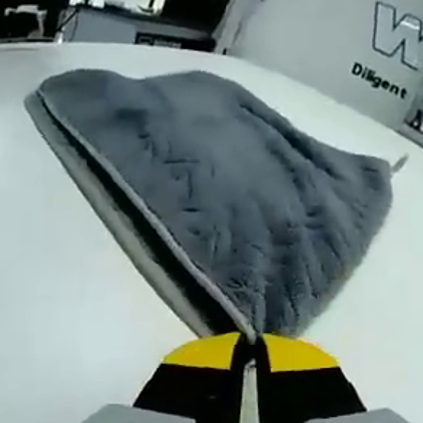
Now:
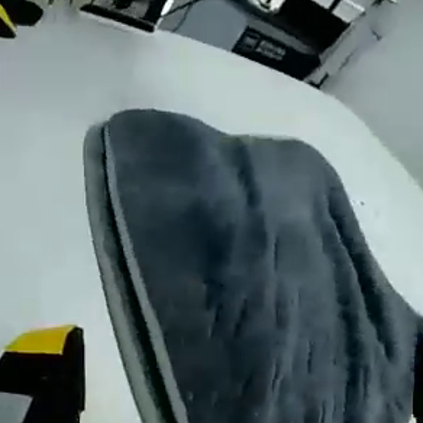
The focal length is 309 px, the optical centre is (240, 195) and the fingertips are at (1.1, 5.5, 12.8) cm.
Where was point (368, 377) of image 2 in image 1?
[313, 180]
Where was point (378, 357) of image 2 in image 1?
[322, 176]
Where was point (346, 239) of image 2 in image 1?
[260, 115]
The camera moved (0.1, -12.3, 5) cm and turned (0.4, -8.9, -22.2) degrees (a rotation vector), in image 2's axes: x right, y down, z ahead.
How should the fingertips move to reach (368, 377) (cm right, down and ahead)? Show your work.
Match in image 1: (313, 180)
Lens distortion: too large to triangulate
Depth by eye: about 20.5 cm
Right of the camera: about 10.5 cm
Down from the camera: about 14.9 cm
Offset = (right, down, depth) - fingertips = (10.5, 14.9, 20.5) - (1.1, 5.5, 12.8) = (9.4, 9.4, 7.7) cm
Between the fingers? no
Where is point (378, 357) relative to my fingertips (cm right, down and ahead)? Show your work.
Match in image 1: (322, 176)
Lens distortion: too large to triangulate
Depth by eye: about 22.7 cm
Right of the camera: about 12.2 cm
Down from the camera: about 14.3 cm
Offset = (right, down, depth) - fingertips = (12.2, 14.3, 22.7) - (1.1, 5.5, 12.8) = (11.1, 8.8, 9.9) cm
Between the fingers? no
